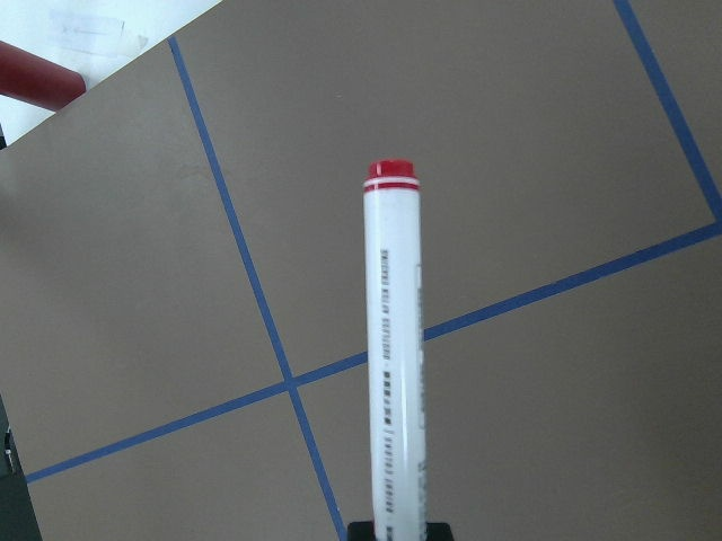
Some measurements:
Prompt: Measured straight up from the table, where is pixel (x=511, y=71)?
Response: 0.0 inches

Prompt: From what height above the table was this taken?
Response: 18.7 inches

